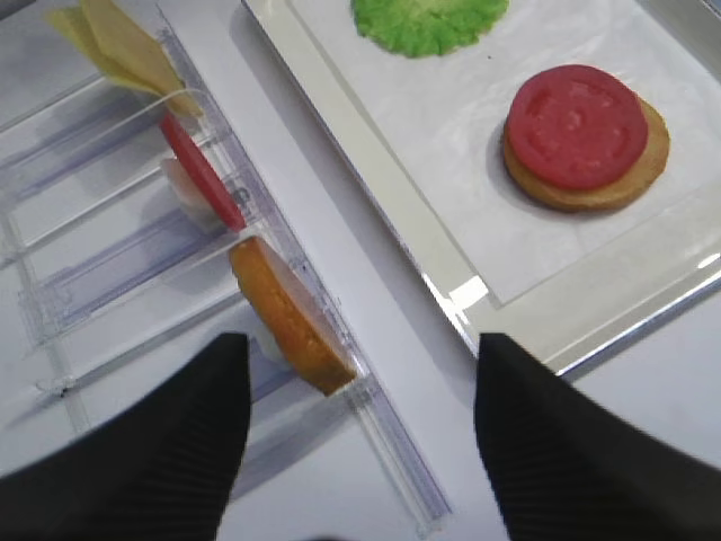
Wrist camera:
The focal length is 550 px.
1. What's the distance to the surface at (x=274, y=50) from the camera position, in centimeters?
41.3
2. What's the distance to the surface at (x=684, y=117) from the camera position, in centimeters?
35.9
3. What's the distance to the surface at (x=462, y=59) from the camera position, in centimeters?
39.5
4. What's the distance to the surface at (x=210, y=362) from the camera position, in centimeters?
10.1
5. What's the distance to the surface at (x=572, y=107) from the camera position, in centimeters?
34.6
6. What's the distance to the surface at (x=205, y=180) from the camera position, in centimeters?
31.0
